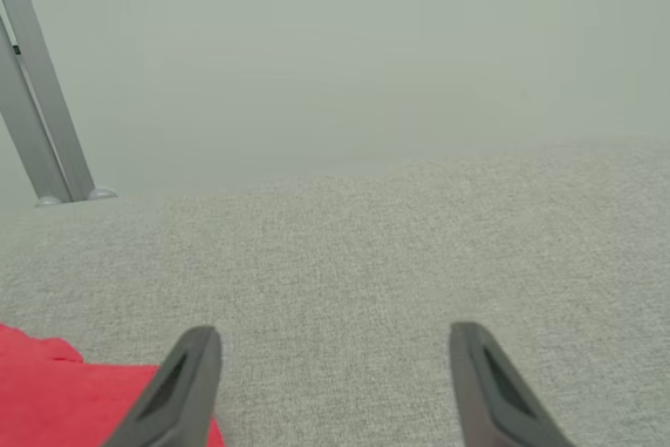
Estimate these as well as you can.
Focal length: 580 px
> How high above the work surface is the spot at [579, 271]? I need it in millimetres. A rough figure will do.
0
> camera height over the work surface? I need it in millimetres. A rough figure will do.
169
